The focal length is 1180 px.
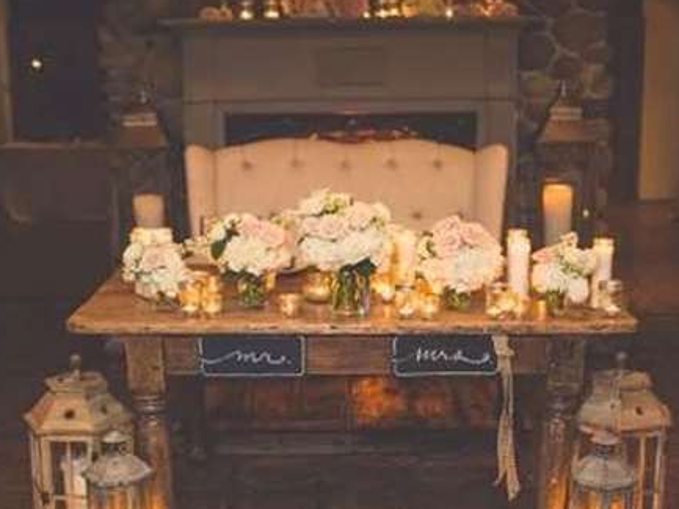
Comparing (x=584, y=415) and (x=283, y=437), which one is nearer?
(x=584, y=415)

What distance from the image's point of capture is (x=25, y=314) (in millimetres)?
7753

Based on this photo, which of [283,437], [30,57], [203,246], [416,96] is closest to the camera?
[203,246]

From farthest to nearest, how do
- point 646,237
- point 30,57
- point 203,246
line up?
point 30,57, point 646,237, point 203,246

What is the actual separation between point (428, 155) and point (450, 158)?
113 mm

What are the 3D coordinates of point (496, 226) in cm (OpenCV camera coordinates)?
(79, -14, 589)

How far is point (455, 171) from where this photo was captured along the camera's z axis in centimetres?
601

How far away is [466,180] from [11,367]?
2.67 metres

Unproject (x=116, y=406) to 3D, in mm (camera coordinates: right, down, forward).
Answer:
(-710, 485, 3749)

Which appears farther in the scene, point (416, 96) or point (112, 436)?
point (416, 96)

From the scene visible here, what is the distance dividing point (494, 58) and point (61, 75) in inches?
299

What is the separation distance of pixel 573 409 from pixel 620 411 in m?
0.15

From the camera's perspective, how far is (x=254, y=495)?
4.48 metres

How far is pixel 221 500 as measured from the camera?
443cm

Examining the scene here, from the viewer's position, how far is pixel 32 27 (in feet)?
45.2

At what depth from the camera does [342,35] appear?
7.67 meters

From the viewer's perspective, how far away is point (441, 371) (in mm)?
3646

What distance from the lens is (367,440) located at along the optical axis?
195 inches

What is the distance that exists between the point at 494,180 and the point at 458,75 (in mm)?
1901

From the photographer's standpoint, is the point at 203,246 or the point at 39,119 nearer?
the point at 203,246

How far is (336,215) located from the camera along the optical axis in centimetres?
367

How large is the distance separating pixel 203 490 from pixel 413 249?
1.32 m

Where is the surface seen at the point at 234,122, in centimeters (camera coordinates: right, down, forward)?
(-70, -88, 786)
